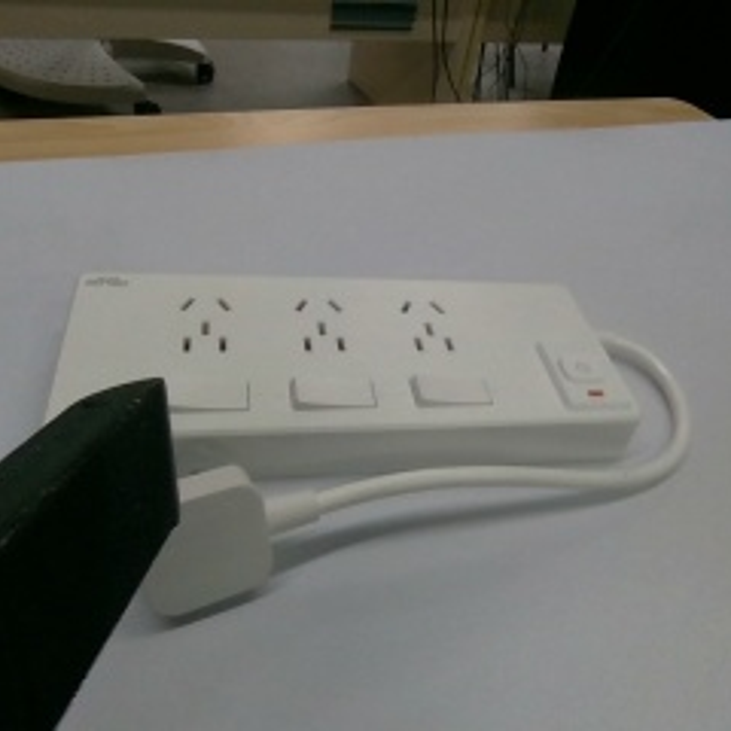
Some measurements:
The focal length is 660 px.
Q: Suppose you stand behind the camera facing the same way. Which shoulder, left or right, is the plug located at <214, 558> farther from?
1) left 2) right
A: 2
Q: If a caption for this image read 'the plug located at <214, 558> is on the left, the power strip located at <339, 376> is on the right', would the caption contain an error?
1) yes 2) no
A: 2
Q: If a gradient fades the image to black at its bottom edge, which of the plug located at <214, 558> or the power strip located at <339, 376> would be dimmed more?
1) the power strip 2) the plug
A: 2
